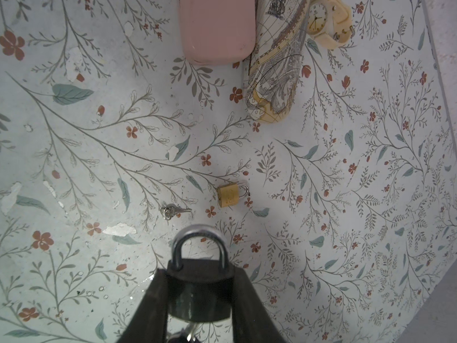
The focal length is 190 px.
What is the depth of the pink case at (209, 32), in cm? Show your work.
Physical size ≈ 7.2 cm
Endpoints: (180, 32), (255, 32)
Size in the image = 255 − 180 = 75 px
Depth = focal length × physical size ÷ size in the image = 190 × 7.2 ÷ 75 = 18.2 cm
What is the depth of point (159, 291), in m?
0.078
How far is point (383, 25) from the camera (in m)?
0.276
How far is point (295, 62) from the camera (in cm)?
20.2
